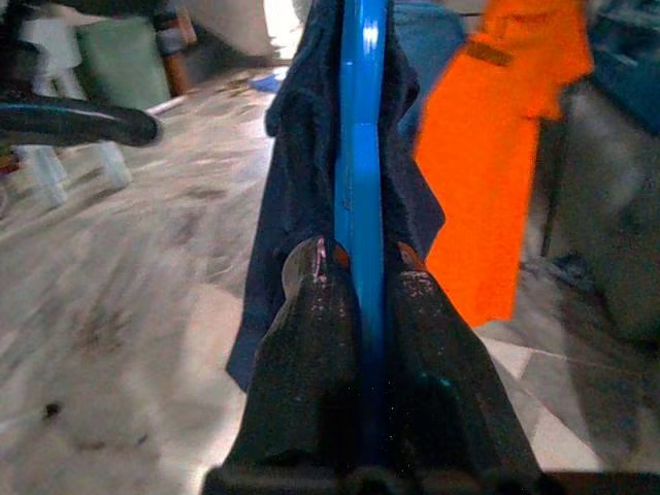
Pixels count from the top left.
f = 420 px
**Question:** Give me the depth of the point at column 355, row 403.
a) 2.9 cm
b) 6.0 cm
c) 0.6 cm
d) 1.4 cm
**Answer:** b

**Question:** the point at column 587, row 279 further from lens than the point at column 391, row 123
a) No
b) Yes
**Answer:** b

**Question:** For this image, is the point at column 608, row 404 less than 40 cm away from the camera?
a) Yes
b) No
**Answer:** b

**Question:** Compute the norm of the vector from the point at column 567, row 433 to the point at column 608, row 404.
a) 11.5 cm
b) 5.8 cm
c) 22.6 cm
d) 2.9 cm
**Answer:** a

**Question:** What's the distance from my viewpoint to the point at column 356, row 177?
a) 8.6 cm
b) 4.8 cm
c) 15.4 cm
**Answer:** a

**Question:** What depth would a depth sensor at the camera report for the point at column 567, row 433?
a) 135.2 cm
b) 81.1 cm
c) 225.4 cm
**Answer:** b

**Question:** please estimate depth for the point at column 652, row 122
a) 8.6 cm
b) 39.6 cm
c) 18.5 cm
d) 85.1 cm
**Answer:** d

